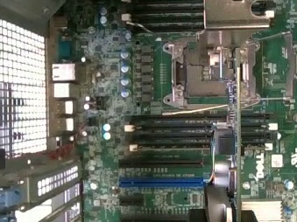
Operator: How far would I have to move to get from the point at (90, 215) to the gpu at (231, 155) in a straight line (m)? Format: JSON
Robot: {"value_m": 0.279}
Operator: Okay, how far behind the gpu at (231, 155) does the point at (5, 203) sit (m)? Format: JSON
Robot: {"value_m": 0.126}
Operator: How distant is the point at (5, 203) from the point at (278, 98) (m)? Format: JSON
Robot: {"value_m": 0.264}
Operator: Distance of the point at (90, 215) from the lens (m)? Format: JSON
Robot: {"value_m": 0.388}
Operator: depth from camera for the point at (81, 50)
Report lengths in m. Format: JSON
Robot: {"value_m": 0.387}
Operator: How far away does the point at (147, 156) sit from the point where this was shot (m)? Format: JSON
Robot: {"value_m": 0.373}
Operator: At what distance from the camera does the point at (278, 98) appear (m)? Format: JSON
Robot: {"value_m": 0.346}
